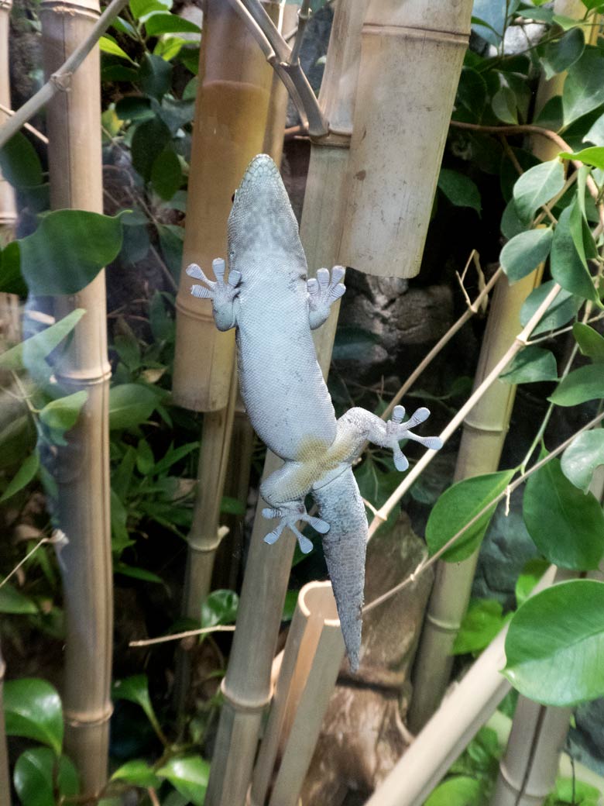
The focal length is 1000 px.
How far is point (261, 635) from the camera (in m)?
0.564
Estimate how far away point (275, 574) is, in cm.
53.8
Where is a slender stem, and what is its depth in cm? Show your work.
Pixel: (465, 411)
Endpoints: (368, 537), (559, 285)
Span in the image = sqrt((559 - 368)^2 + (537 - 285)^2) = 316 px
Actual span ≈ 16.8 cm
Distance from the camera = focal length * actual span / span in the image = 1000 * 16.8 / 316 = 53.2 cm
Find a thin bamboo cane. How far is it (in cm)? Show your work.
Pixel: (279, 556)
Endpoints: (228, 804), (358, 2)
Span in the image = sqrt((358 - 228)^2 + (804 - 2)^2) = 812 px
Actual span ≈ 44.4 cm
Distance from the camera = focal length * actual span / span in the image = 1000 * 44.4 / 812 = 54.7 cm
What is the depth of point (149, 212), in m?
0.553
